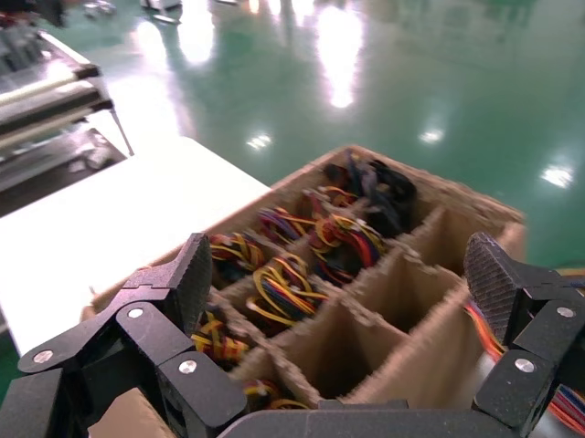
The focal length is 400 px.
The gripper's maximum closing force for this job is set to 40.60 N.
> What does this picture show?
A black gripper is held over a divided cardboard box with bundles of colourful wires in some of its compartments.
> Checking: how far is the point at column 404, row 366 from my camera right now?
~30.8cm
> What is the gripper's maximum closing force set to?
The maximum closing force is set to 40.60 N.
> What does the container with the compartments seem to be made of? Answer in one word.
Cardboard
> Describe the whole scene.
A divided brown box sits in front of a black two-fingered gripper, with bundles of multicoloured wires in several compartments and others left empty. A white surface lies to the left, and a shiny green floor reflecting bright lights fills the background.
